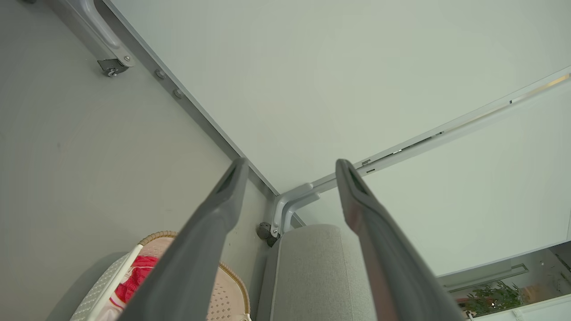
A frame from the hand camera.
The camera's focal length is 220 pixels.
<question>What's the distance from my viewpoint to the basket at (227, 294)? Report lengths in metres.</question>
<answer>0.506 metres.</answer>
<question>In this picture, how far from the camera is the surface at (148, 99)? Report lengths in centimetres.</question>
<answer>69.6 centimetres.</answer>
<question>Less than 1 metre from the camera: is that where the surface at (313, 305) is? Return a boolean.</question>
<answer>True</answer>
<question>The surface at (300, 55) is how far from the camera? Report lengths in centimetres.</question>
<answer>66.6 centimetres.</answer>
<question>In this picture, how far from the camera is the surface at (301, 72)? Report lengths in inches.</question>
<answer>27.3 inches.</answer>
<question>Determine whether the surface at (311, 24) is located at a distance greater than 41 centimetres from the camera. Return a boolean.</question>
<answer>True</answer>
